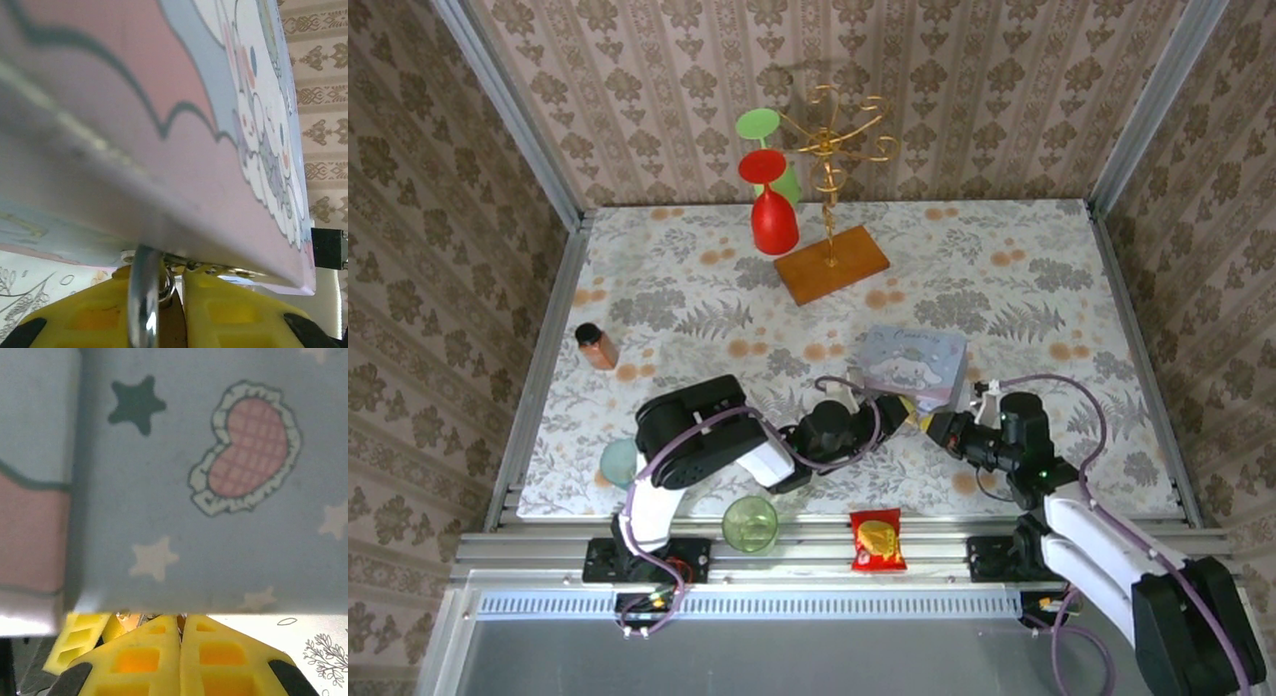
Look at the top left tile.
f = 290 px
### What's the camera depth reading for the padlock at (144, 313)?
54 millimeters

### What distance separates the spot at (294, 10) from the spot at (313, 172)?
316 millimeters

### need distance the padlock at (144, 313) to the spot at (43, 311)
27 millimeters

### Find the depth of the spot at (294, 10).
572 millimeters

### Which one is deeper in the image, the spot at (295, 60) or the spot at (87, 268)?
the spot at (295, 60)

